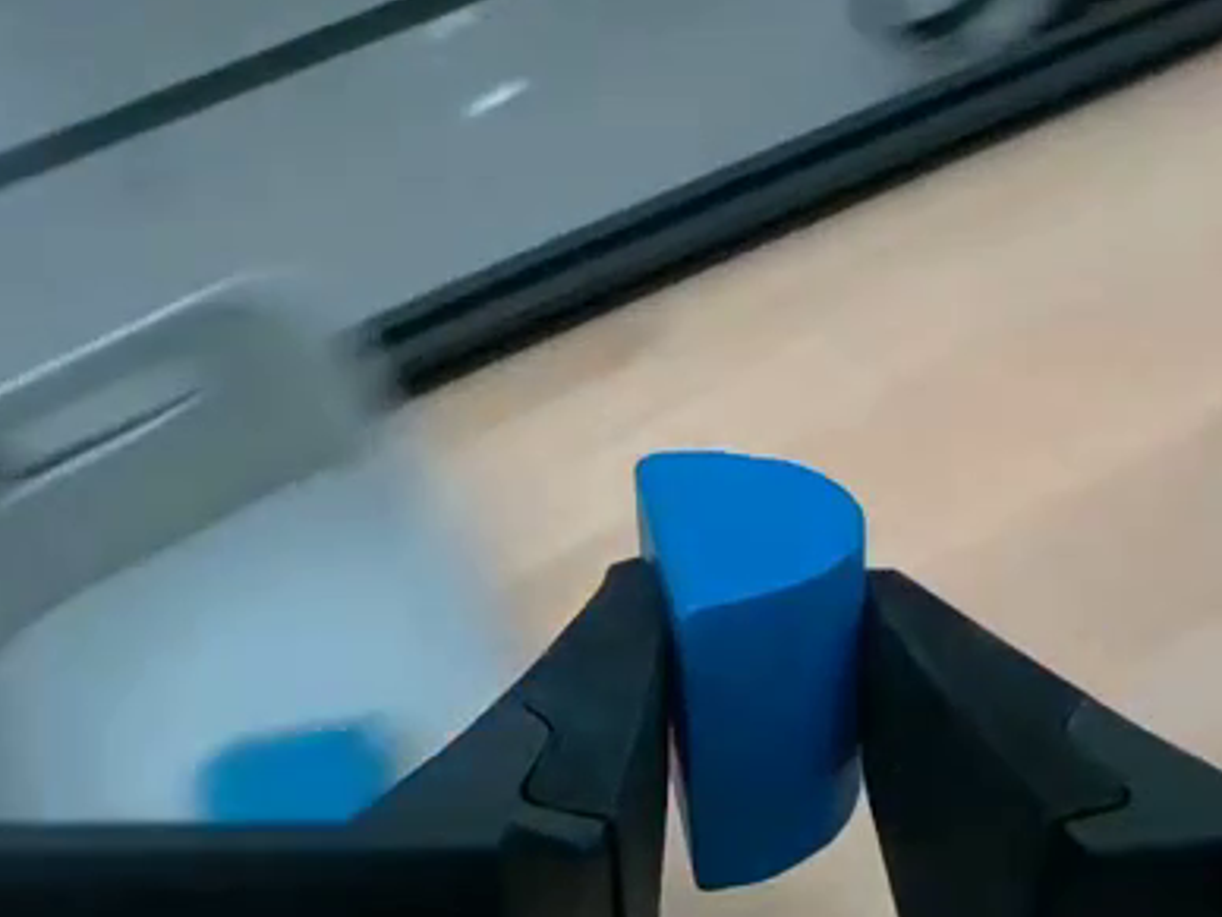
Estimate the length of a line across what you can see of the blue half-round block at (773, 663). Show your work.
True span ≈ 4.1 cm
Edges: (741, 456), (804, 858)
Span in the image = √((804 − 741)² + (858 − 456)²) = 407 px
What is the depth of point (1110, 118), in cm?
33.6
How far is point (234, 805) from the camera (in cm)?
23.8
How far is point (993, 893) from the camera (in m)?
0.067
